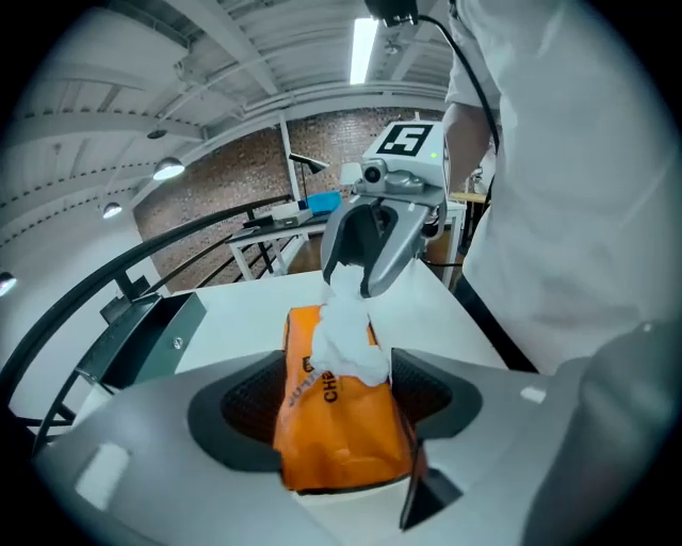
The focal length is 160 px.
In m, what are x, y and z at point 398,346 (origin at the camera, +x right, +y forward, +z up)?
(0.069, 0.180, -0.090)

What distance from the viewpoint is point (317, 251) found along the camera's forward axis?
8.799 ft

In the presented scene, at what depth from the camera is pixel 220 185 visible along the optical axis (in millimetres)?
2701

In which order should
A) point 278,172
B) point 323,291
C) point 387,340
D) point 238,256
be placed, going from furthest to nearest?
point 278,172, point 238,256, point 323,291, point 387,340

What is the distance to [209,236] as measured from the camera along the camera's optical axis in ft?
10.632

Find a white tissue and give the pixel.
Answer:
[343, 332]

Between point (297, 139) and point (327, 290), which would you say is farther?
point (297, 139)

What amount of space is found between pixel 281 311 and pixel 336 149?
10.609 ft

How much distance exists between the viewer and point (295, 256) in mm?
2621

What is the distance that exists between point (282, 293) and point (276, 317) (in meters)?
0.070

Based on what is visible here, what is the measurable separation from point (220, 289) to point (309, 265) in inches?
75.13

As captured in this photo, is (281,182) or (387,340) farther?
(281,182)

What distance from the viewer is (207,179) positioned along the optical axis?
260.3 cm

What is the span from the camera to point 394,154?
13.4cm

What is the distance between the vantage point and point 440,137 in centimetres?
11.0

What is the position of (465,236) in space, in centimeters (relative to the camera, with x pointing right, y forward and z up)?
(210.8, 231.7, 60.9)

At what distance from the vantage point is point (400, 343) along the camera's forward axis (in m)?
0.182

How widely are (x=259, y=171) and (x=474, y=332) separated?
3693 mm
